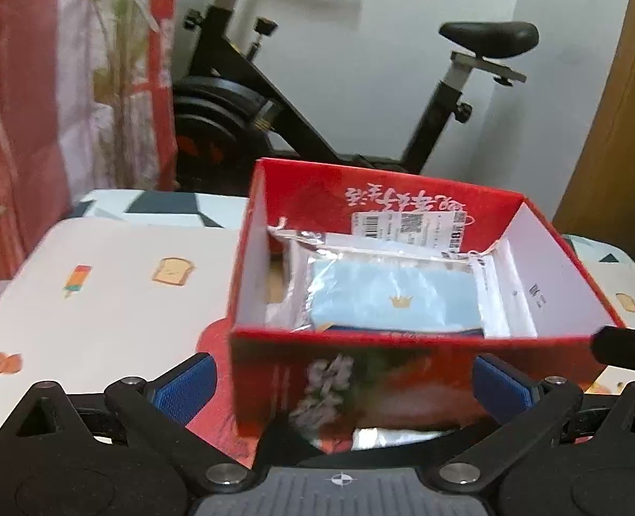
Which sits further from the lens, the tablecloth located at (102, 309) or the white wall located at (393, 65)? Answer: the white wall
Which is closest to the camera between the spot at pixel (209, 462) and the spot at pixel (371, 188)? Answer: The nearer one is the spot at pixel (209, 462).
From this vantage point, how far off is the black exercise bike located at (266, 81)? Answer: Looks like 86.6 cm.
What's the depth to the spot at pixel (77, 134)? Answer: 46.7 cm, roughly.
If I'm looking through this camera, how far away is the spot at pixel (441, 440)? Answer: Estimated at 25.0 cm.
